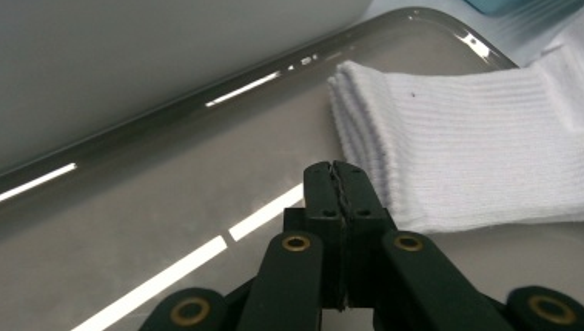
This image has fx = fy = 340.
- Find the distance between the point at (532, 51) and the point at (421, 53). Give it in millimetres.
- 75 millimetres
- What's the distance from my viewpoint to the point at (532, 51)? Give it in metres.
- 0.196 metres
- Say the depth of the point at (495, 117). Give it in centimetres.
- 13.8 centimetres
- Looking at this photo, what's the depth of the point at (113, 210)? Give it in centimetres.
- 11.9 centimetres
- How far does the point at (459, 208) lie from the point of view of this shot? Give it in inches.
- 4.4 inches
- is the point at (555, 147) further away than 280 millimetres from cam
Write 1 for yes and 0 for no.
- 0
